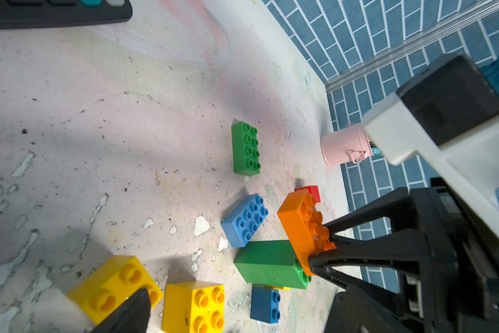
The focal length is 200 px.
which closer to fingertip, the yellow brick near (x=121, y=275) or the tall dark green lego brick near (x=244, y=132)
The yellow brick
